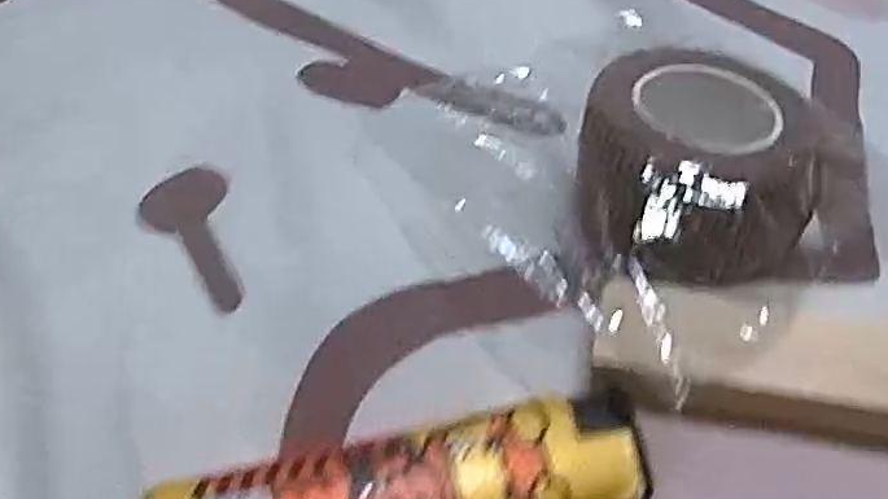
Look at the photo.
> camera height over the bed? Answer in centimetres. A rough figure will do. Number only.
12
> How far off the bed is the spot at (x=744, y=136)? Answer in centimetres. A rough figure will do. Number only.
2
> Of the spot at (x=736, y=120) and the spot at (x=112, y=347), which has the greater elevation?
spot at (x=736, y=120)
